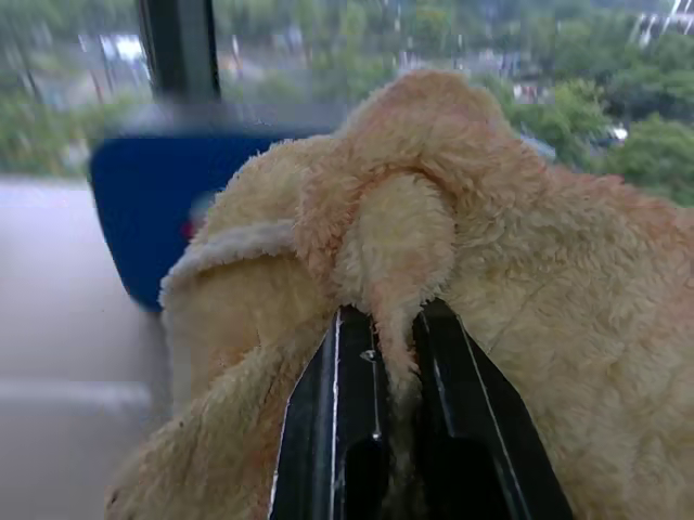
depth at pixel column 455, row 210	0.092 m.
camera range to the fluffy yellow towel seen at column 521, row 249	0.094 m.
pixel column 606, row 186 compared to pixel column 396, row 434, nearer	Pixel column 396, row 434.
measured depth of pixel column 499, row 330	0.087 m.
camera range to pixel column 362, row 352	0.071 m.
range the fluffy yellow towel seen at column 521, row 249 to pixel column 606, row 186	0.027 m.
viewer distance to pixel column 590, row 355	0.085 m.
